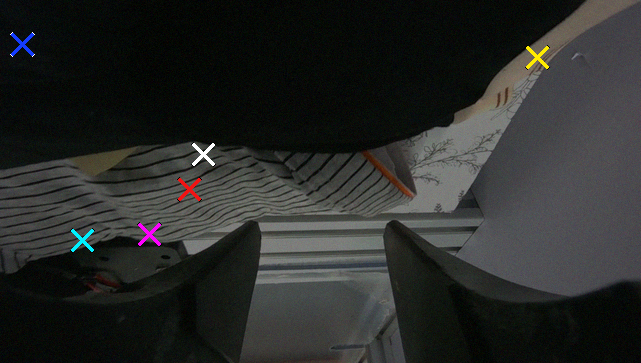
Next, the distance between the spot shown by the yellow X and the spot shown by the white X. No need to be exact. around 5 inches
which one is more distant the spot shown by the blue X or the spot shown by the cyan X the spot shown by the cyan X
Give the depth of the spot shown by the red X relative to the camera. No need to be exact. around 6 inches
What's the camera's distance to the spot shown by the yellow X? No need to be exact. around 5 inches
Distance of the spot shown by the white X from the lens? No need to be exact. around 5 inches
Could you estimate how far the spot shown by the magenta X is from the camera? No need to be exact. around 7 inches
